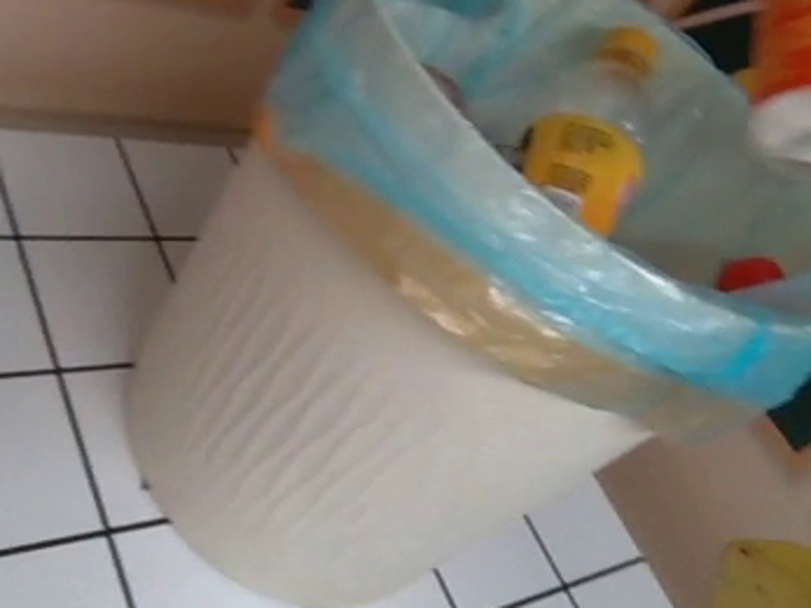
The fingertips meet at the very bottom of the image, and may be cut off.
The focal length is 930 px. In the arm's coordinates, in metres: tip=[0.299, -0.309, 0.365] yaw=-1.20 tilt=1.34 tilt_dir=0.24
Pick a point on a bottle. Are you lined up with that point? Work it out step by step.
Bottle: pixel (583, 153)
Spot straight below the gripper: below the picture
Gap right in the picture ~ 0.201 m
Gap up in the picture ~ 0.312 m
Picture right, in the arm's axes = (cos(yaw), sin(yaw)) = (cos(-1.20), sin(-1.20)) = (0.362, -0.932)
Picture up, in the arm's axes = (-sin(yaw), cos(yaw)) = (0.932, 0.362)
Move = gap right * picture right + gap up * picture up = 0.201 * (0.362, -0.932) + 0.312 * (0.932, 0.362) = (0.364, -0.074) m
New position = tip + move = (0.299, -0.309) + (0.364, -0.074) = (0.663, -0.383) m
Length of the move = sqrt(0.364**2 + (-0.074)**2) = 0.371 m
Lined up (within 0.02 m)? 0.371 >= 0.02, so no
